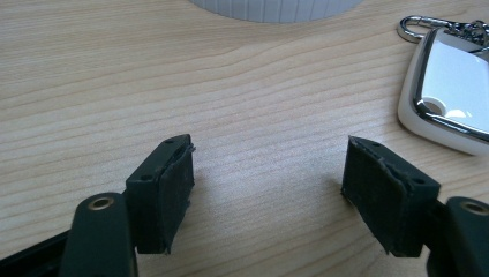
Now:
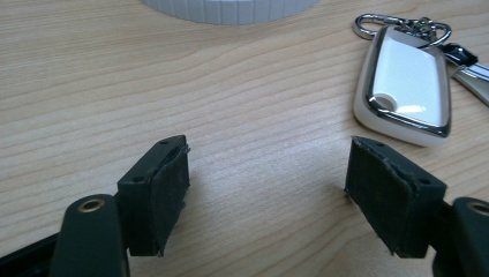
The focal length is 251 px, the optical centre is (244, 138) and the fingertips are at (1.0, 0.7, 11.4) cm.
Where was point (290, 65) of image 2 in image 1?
[331, 65]
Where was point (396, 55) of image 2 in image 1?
[445, 58]
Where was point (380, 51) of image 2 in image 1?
[429, 54]
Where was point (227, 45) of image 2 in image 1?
[268, 43]
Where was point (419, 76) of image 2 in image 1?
[470, 81]
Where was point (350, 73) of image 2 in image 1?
[393, 75]
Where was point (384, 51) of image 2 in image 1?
[433, 54]
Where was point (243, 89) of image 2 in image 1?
[284, 87]
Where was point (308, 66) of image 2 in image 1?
[350, 67]
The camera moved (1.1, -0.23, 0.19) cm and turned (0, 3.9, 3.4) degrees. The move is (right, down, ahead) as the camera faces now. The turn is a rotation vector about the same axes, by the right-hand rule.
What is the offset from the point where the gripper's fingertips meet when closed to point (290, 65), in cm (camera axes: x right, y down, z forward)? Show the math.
Match in image 1: (331, 65)
Lens distortion: small
Corrected for the turn = (331, 65) rotated by (0, -3.9, -3.4) degrees = (308, 62)
Shift in x = 308 - 290 = 18 px
Pixels from centre = 308 - 244 = 64 px
Depth = (focal length * move right - pixels from centre * move ahead) / shift = (251 * 1.1 - 64 * 0.19) / 18 = (276.1 - 12.16) / 18 = 263.94 / 18 = 14.7 cm
Right of the camera = (x - centre x) * depth / focal length = (290 - 244) * 14.7 / 251 = 2.7 cm
Down from the camera = (y - centre y) * depth / focal length = (65 - 138) * 14.7 / 251 = -4.3 cm
Offset = (right, down, depth) - fingertips = (2.7, -4.3, 14.7) - (1.0, 0.7, 11.4) = (1.7, -5.0, 3.3) cm
If I closed now, would that point be between the fingertips? no
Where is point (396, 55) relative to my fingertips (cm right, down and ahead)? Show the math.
Match in image 1: (445, 58)
Lens distortion: small
Corrected for the turn = (445, 58) rotated by (0, -3.9, -3.4) degrees = (414, 51)
Shift in x = 414 - 396 = 18 px
Pixels from centre = 414 - 244 = 170 px
Depth = (focal length * move right - pixels from centre * move ahead) / shift = (251 * 1.1 - 170 * 0.19) / 18 = (276.1 - 32.3) / 18 = 243.8 / 18 = 13.5 cm
Right of the camera = (x - centre x) * depth / focal length = (396 - 244) * 13.5 / 251 = 8.2 cm
Down from the camera = (y - centre y) * depth / focal length = (55 - 138) * 13.5 / 251 = -4.5 cm
Offset = (right, down, depth) - fingertips = (8.2, -4.5, 13.5) - (1.0, 0.7, 11.4) = (7.2, -5.2, 2.1) cm
If I closed now, would that point be between the fingertips? no
